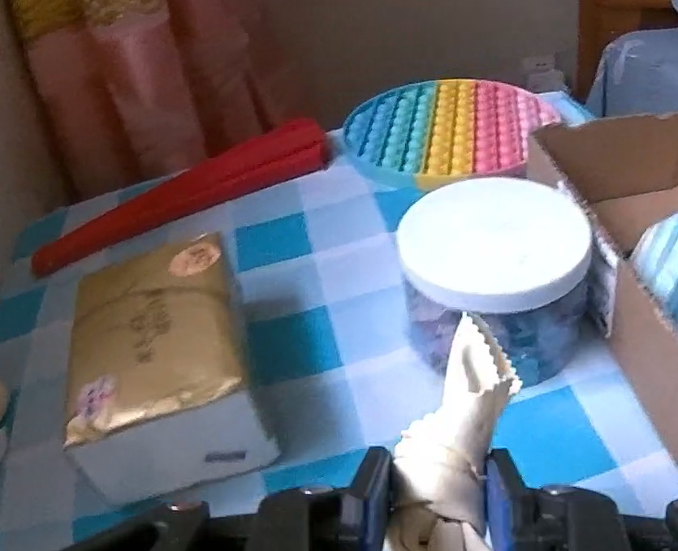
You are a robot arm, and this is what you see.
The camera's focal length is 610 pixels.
1. depth of the surface at 382,62
A rough figure will do. Write numbers in words.
One hundred twenty-one centimetres
2. Which has the lower depth value, the white lid at pixel 494,245 or the rolled cream cloth at pixel 459,424?
The rolled cream cloth
3. From the camera's point of view, is the gold tissue pack at pixel 155,334 or the red folded fan at pixel 179,196 farther away?
The red folded fan
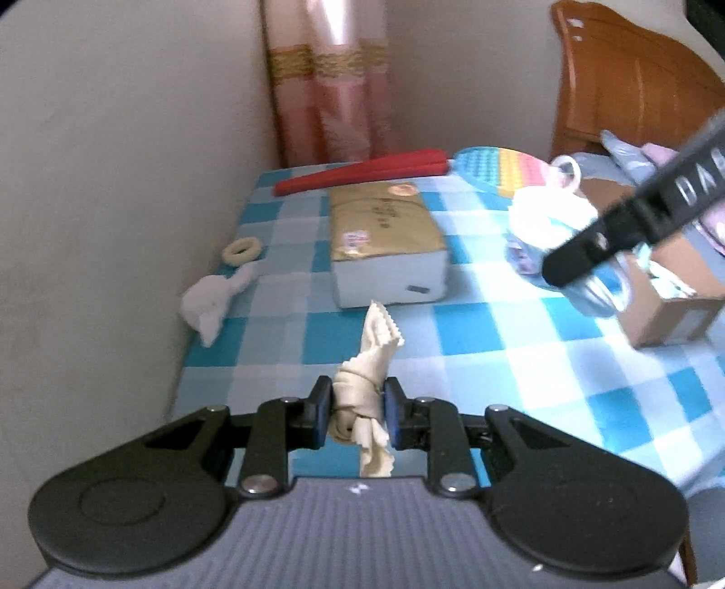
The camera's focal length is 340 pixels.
4. depth of the surface at 444,329
A rough figure will do. Write numbers in words.
Twenty-eight centimetres
5. Which has the lower depth value, the blue-and-white checked cloth at pixel 476,345 or the cream cloth at pixel 369,363?
The cream cloth
6. From the camera's point of view, is the surface at 263,186 or the gold-topped box at pixel 385,240 farther away?
The surface at 263,186
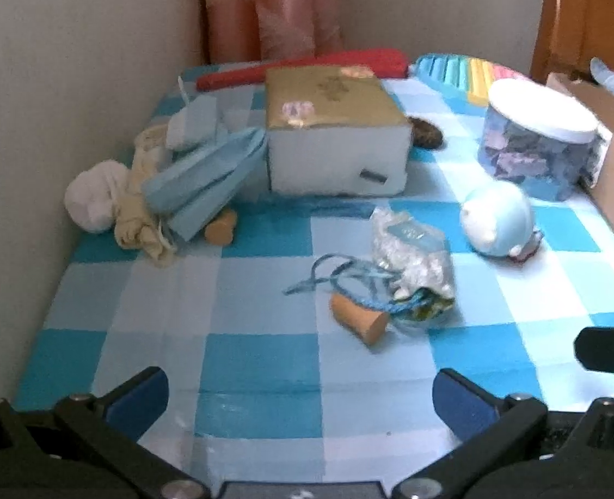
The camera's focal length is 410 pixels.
7. depth of the surface at 136,28
A rough figure will do. Write numbers in words.
Thirty-four centimetres
8. Which has the lower depth value, the gold tissue pack at pixel 333,130 or the silver drawstring pouch at pixel 413,261?
The silver drawstring pouch
9. From the camera's point of view, is the pale blue squishy toy at pixel 498,218 or the surface at 586,183 farther away?
The surface at 586,183
